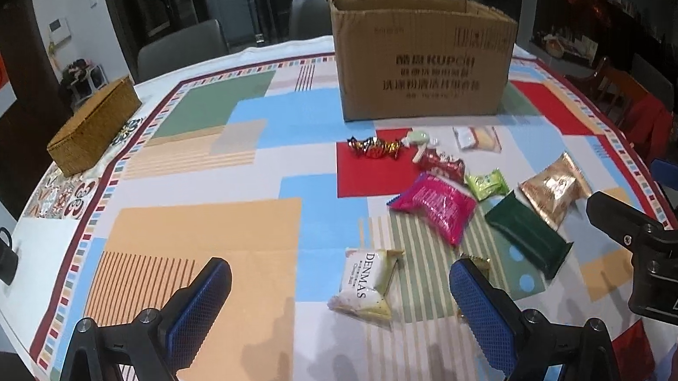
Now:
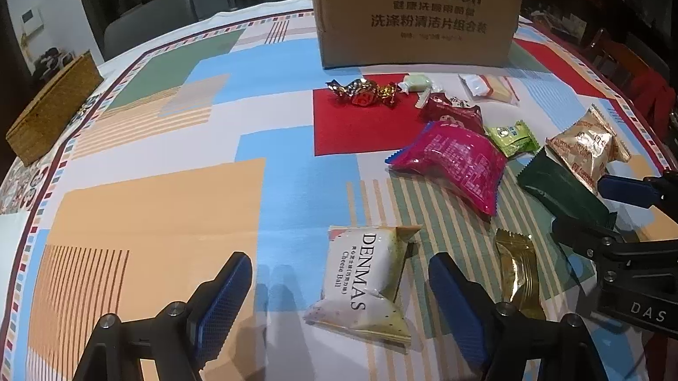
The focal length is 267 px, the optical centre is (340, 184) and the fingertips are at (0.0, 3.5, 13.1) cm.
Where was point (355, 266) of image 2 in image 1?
[361, 272]
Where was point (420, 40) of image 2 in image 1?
[422, 99]
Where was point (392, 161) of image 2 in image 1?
[391, 204]
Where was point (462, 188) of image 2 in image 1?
[437, 225]
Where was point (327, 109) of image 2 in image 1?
[347, 160]
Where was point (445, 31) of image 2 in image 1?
[443, 90]
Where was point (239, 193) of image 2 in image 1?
[282, 222]
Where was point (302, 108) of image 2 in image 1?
[328, 158]
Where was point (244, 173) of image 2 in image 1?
[286, 208]
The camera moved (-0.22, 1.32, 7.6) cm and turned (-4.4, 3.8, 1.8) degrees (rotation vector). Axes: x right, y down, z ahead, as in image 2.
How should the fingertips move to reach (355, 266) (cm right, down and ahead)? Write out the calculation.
Same point in image 1: (361, 272)
Lens distortion: too large to triangulate
Estimated depth ≈ 10.6 cm
Right of the camera = (x - centre x) · depth / focal length = (355 - 340) · 10.6 / 267 = 0.6 cm
Down from the camera = (y - centre y) · depth / focal length = (266 - 184) · 10.6 / 267 = 3.3 cm
From the fingertips = (right, down, depth) - fingertips = (0.6, 3.3, 10.6) - (0.0, 3.5, 13.1) = (0.6, -0.2, -2.5) cm
Between the fingers? yes
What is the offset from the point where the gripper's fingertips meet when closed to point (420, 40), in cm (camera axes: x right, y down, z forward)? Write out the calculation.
Same point in image 1: (422, 99)
Lens distortion: too large to triangulate
Estimated depth ≈ 23.9 cm
Right of the camera ≈ 8.3 cm
Down from the camera ≈ -14.9 cm
From the fingertips = (right, down, depth) - fingertips = (8.3, -14.9, 23.9) - (0.0, 3.5, 13.1) = (8.3, -18.4, 10.8) cm
Between the fingers? no
